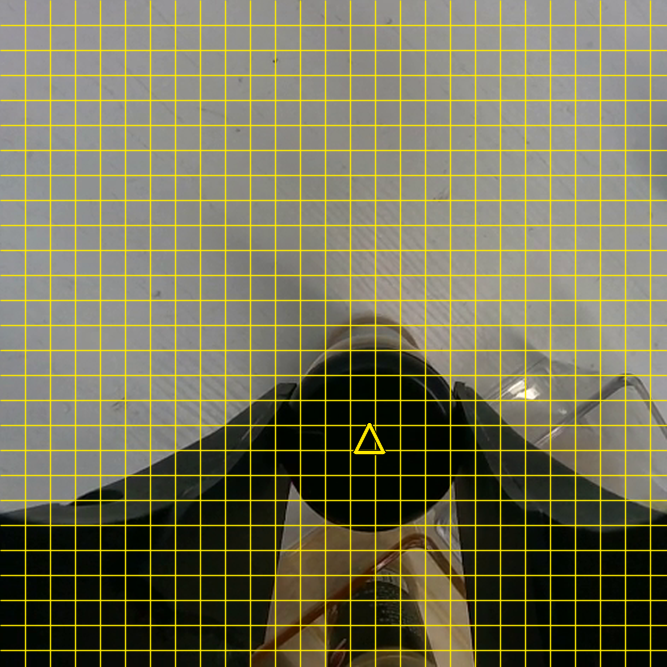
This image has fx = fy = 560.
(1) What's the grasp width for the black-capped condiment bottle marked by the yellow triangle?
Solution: Around 0.040 metres across.
